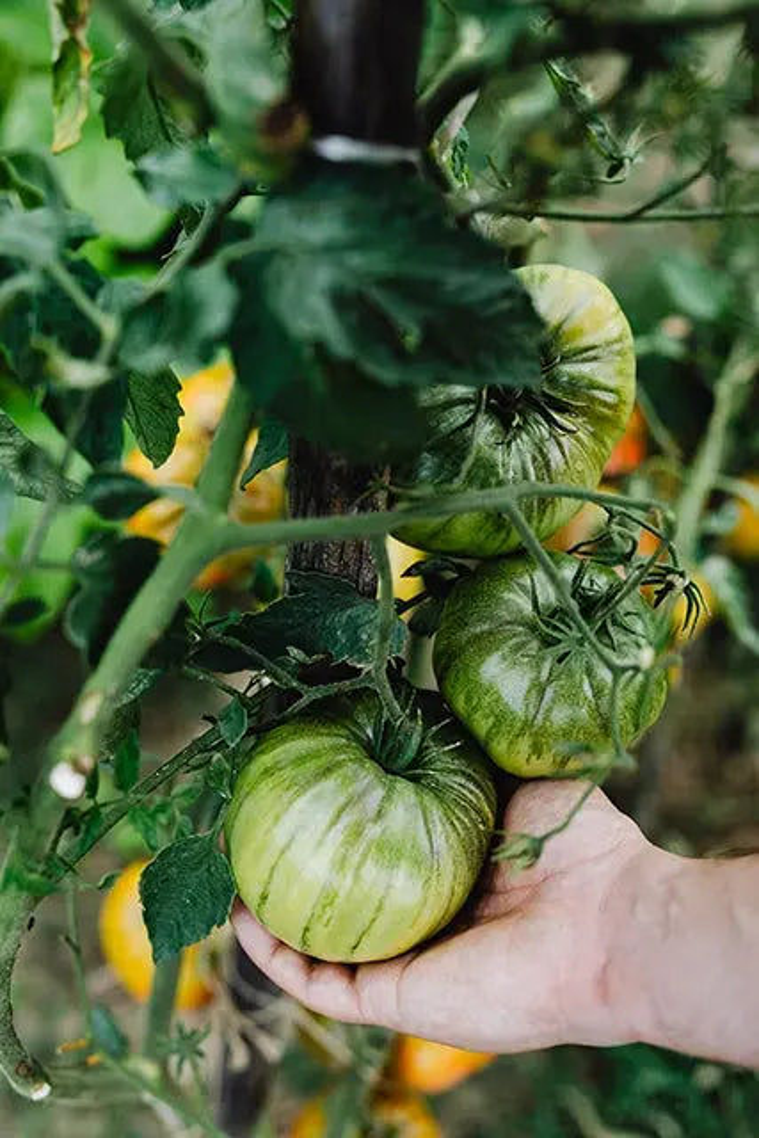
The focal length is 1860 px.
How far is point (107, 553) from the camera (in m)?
0.50
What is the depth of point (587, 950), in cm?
61.8
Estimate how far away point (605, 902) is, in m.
0.62
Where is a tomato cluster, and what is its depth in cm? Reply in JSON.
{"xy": [498, 665], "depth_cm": 61.0}
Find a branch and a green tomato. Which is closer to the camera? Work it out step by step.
Branch: at (406, 514), depth ≈ 51.2 cm
Green tomato: at (530, 418), depth ≈ 60.4 cm
Compare the depths: 51.2 < 60.4
Answer: branch
